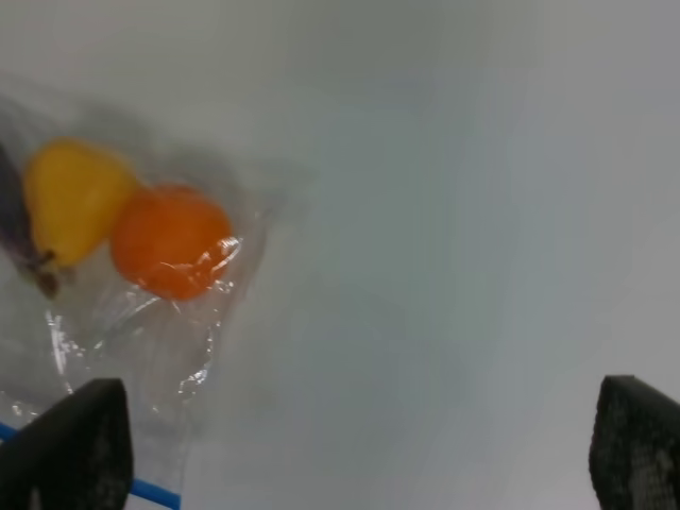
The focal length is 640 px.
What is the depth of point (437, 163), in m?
0.467
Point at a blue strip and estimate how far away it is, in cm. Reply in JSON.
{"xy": [152, 493], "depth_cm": 41.2}
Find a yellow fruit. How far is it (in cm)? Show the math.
Pixel: (79, 186)
Edges: (27, 172), (112, 227)
Size in pixels = √((112 − 27)² + (227 − 172)²) = 101 px
Actual size ≈ 6.9 cm
Distance from the camera = focal length × actual size / size in pixels = 640 × 6.9 / 101 = 43.7 cm
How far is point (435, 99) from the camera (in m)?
0.480
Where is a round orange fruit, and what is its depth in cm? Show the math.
Pixel: (173, 236)
Edges: (121, 214), (225, 266)
Size in pixels = √((225 − 121)² + (266 − 214)²) = 116 px
Actual size ≈ 7.6 cm
Distance from the camera = focal length × actual size / size in pixels = 640 × 7.6 / 116 = 41.9 cm
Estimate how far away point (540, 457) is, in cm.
40.6
